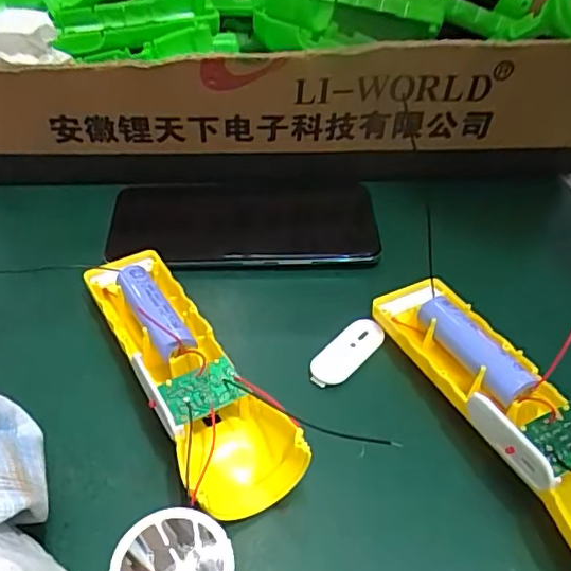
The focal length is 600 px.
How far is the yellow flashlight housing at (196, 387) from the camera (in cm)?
29.1
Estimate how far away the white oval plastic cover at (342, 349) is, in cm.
31.2
